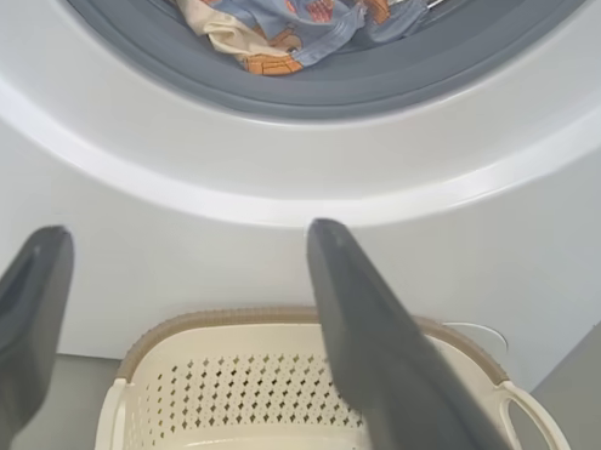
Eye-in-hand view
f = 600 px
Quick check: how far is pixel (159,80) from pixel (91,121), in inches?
2.0 inches.
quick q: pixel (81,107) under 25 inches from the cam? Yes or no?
Yes.
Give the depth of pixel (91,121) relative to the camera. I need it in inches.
13.4 inches.
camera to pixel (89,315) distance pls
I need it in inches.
18.3 inches.
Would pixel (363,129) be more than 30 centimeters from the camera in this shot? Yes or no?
Yes.
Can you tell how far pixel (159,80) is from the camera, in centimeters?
32.9 centimeters.
